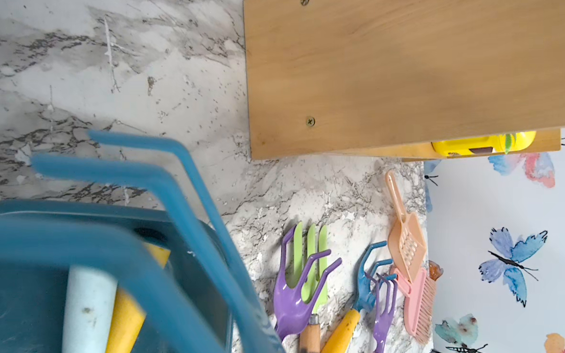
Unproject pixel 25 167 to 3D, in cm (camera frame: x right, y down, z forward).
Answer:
(-15.2, -0.5, 19.3)

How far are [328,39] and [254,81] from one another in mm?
82

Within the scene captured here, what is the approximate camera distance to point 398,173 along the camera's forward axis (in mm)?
573

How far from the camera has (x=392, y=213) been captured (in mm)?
552

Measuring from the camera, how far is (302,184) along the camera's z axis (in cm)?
38.1

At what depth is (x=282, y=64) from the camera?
292 millimetres

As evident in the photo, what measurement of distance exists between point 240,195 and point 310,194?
0.353 feet

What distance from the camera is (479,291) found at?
64.5cm

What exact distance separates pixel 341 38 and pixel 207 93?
0.121 m

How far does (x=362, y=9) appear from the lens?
0.247 meters

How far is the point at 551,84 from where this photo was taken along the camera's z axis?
0.182 metres

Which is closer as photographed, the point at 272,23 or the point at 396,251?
the point at 272,23

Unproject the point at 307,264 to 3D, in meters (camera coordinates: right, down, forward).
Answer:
(0.028, 0.091, 0.351)

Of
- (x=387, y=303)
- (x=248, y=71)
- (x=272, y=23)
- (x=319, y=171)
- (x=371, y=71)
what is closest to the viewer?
(x=371, y=71)

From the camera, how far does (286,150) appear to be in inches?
11.57

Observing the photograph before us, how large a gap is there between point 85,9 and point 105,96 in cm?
5.4

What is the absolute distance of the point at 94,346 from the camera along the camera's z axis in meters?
0.179

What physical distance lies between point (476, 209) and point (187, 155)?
0.604 m

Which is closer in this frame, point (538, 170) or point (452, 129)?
point (452, 129)

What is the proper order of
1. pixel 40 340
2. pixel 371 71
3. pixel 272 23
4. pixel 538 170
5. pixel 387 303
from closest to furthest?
pixel 40 340 < pixel 371 71 < pixel 272 23 < pixel 387 303 < pixel 538 170

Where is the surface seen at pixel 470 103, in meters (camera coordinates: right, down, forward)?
(0.120, -0.043, 0.205)

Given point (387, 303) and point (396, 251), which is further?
point (396, 251)

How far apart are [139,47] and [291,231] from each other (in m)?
0.219
